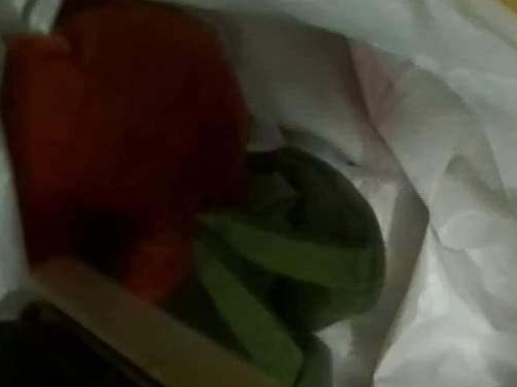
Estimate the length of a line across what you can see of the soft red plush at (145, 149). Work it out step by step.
True size ≈ 5.0 cm
Edges: (4, 124), (241, 166)
Size in pixels = sqrt((241 - 4)^2 + (166 - 124)^2) = 241 px
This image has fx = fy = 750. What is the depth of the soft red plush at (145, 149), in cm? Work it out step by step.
Depth = focal length * true size / size in pixels = 750 * 5.0 / 241 = 15.6 cm
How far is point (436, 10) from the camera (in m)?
0.170
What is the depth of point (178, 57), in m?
0.157
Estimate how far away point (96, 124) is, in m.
0.147
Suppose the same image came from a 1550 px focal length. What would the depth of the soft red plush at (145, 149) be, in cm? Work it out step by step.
Depth = focal length * true size / size in pixels = 1550 * 5.0 / 241 = 32.2 cm
